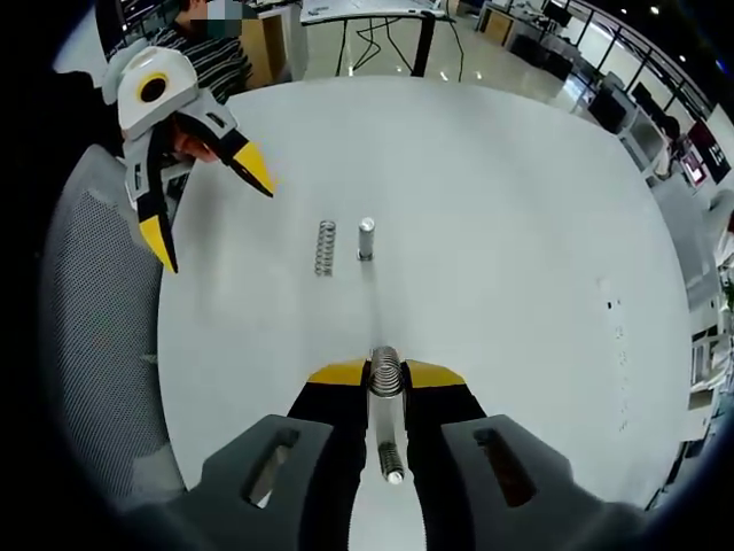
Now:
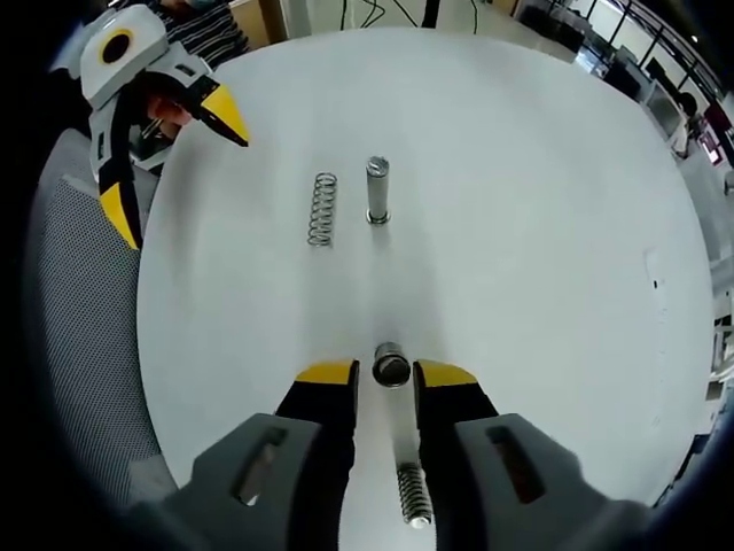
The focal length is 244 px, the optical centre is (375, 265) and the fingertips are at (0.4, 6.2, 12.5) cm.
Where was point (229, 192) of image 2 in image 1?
[249, 227]
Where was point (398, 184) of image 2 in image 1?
[386, 224]
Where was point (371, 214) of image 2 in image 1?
[360, 253]
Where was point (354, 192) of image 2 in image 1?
[349, 236]
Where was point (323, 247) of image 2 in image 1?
[325, 277]
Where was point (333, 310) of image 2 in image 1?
[332, 323]
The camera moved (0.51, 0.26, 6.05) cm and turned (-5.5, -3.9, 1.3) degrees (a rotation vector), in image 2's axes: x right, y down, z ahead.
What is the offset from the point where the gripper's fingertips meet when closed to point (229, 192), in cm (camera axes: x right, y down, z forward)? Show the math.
Same point in image 1: (249, 227)
Lens distortion: too large to triangulate
Depth by eye ≈ 18.1 cm
Right of the camera ≈ -12.9 cm
Down from the camera ≈ -6.5 cm
From the fingertips = (right, down, depth) − fingertips = (-12.9, -6.5, 18.1) − (0.4, 6.2, 12.5) = (-13.3, -12.7, 5.6) cm
Between the fingers? no
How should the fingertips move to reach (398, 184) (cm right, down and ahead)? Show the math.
Same point in image 1: (386, 224)
Lens distortion: too large to triangulate
Depth by eye ≈ 18.2 cm
Right of the camera ≈ 1.8 cm
Down from the camera ≈ -6.3 cm
From the fingertips = (right, down, depth) − fingertips = (1.8, -6.3, 18.2) − (0.4, 6.2, 12.5) = (1.4, -12.5, 5.7) cm
Between the fingers? no
